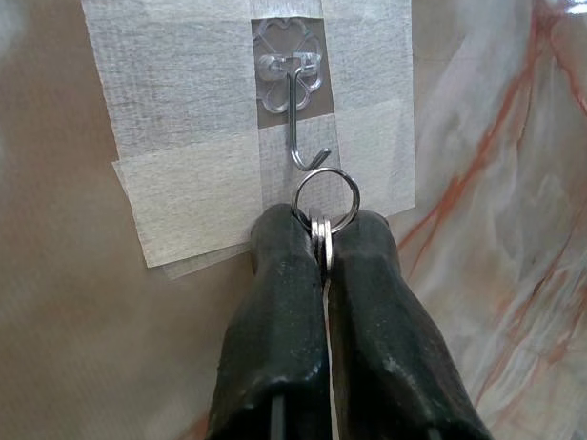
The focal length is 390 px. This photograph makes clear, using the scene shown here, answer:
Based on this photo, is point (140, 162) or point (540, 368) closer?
point (140, 162)

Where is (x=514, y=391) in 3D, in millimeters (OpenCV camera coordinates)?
(192, 150, 332)

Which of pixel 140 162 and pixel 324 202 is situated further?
pixel 324 202

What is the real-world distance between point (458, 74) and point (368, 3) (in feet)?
0.174

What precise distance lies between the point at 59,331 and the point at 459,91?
0.500 ft

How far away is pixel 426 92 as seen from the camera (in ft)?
0.442

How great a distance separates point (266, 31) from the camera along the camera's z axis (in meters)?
0.095

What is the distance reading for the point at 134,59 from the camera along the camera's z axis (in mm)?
81

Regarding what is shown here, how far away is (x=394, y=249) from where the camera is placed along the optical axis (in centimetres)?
9.8

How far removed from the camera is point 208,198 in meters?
0.102

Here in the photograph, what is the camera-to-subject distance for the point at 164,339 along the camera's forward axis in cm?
11.1

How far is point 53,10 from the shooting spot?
0.234ft

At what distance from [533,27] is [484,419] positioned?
0.292 m

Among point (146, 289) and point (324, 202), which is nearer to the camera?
point (146, 289)

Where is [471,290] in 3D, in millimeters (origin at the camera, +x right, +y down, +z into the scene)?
(99, 39, 211)

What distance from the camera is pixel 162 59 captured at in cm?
8.4

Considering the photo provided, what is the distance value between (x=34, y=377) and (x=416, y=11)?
0.487ft

